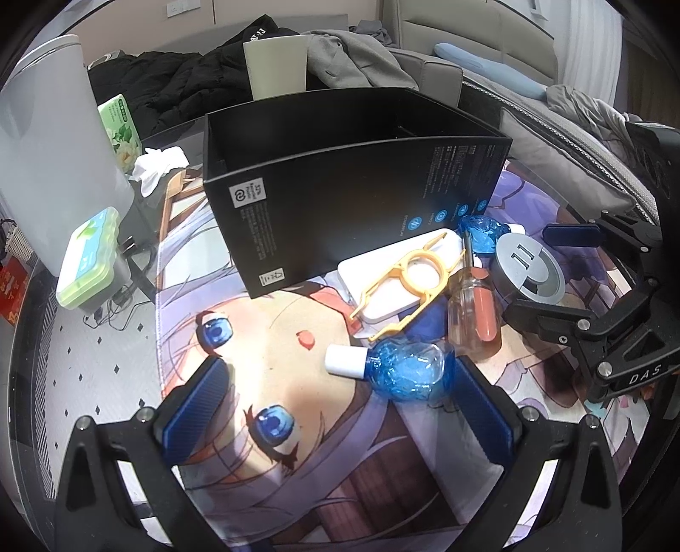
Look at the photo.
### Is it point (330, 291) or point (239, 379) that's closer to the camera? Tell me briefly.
Point (239, 379), I think.

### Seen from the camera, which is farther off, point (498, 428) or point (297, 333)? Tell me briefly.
Point (297, 333) is deeper.

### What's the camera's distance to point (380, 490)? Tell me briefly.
3.2 inches.

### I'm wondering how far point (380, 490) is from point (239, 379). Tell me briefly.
Approximately 3.2 inches.

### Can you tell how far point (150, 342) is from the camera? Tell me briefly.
About 4.7 inches.

